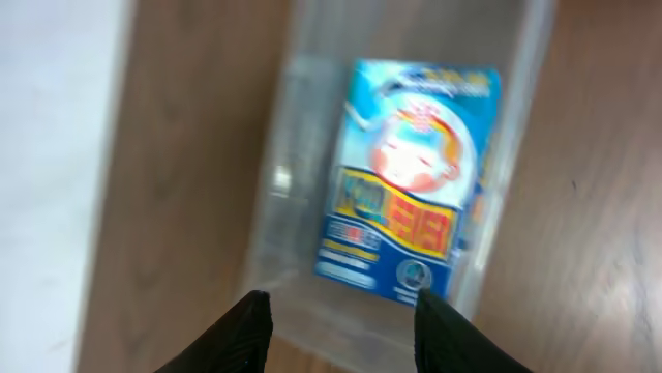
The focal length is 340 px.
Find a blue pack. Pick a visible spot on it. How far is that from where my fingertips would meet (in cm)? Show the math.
Where the fingertips would meet: pixel (330, 306), depth ≈ 9.5 cm
Blue pack: pixel (421, 107), depth ≈ 23.9 cm
Ahead = object depth - fingertip depth = 23.9 - 9.5 = 14.4 cm
Right of the fingertips ≈ 6.4 cm
Down from the fingertips ≈ -9.1 cm
Distance = √(ahead² + right² + down²) = √(14.4² + 6.4² + (-9.1)²) = 18.2 cm
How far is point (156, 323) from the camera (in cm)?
38.6
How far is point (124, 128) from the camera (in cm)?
40.8
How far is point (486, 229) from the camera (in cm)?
25.2
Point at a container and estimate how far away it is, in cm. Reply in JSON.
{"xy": [345, 324], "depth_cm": 29.5}
